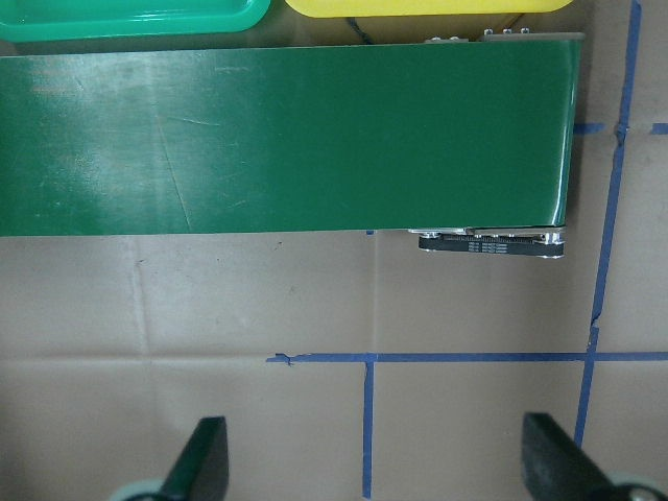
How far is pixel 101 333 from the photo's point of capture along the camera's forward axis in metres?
0.522

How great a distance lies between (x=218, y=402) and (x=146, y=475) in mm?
136

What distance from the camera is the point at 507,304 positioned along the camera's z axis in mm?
507

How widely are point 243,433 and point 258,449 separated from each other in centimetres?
2.6

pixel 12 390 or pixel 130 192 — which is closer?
pixel 130 192

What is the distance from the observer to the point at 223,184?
0.407 meters

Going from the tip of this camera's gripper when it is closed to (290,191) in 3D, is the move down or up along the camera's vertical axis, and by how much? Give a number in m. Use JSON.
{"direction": "up", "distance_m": 0.107}

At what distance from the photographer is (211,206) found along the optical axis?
16.19 inches

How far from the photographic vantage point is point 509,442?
55.0 cm

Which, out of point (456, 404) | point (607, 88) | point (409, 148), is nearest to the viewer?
point (409, 148)

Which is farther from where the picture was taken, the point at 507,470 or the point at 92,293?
the point at 507,470

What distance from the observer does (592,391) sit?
0.533 metres

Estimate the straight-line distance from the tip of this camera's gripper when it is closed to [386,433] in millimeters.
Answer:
421

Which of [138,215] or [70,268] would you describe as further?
[70,268]

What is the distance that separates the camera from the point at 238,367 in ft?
1.741

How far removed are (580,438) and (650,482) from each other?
0.109 m

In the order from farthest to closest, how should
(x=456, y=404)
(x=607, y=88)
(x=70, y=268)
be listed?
(x=456, y=404) > (x=70, y=268) > (x=607, y=88)

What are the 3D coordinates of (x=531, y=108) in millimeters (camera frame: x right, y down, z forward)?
(154, -112, 387)

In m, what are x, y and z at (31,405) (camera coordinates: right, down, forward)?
(-0.352, 0.181, 0.547)

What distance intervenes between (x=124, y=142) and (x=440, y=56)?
10.45 inches

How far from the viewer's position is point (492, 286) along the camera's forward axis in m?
0.502

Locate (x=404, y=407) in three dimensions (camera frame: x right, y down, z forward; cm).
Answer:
(7.2, 18.0, 54.0)

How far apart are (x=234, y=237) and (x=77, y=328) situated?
203 mm

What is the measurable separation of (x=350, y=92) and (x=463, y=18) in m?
0.141

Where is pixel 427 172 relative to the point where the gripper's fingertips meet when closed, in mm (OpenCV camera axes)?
(62, -122, 242)

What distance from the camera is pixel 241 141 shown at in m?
0.398

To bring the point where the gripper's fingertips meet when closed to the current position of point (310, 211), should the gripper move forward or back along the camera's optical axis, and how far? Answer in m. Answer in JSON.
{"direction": "forward", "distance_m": 0.252}
